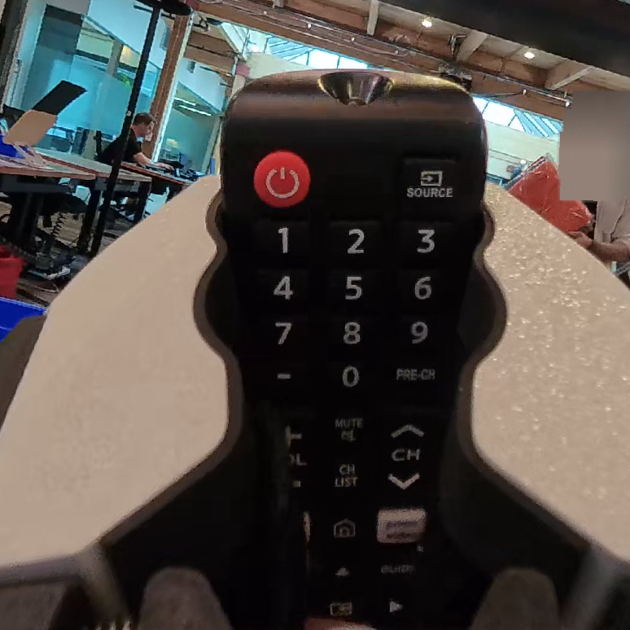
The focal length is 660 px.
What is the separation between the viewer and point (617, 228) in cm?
197.1

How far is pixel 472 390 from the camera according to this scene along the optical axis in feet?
0.26

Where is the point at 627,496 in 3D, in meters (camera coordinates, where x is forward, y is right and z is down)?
(0.068, 0.032, 0.018)

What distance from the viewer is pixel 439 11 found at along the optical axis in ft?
13.46

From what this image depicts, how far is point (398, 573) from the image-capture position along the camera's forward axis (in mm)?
136

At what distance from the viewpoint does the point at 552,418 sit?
0.249 feet

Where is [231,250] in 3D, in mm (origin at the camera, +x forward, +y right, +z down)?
(111, -13, -12)

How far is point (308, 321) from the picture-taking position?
11.5 cm

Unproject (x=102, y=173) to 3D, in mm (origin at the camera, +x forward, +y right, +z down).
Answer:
(4350, -1382, -967)

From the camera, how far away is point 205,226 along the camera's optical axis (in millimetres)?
110

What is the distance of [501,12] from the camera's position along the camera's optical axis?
4.06 m

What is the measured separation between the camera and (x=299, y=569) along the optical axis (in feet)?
0.41
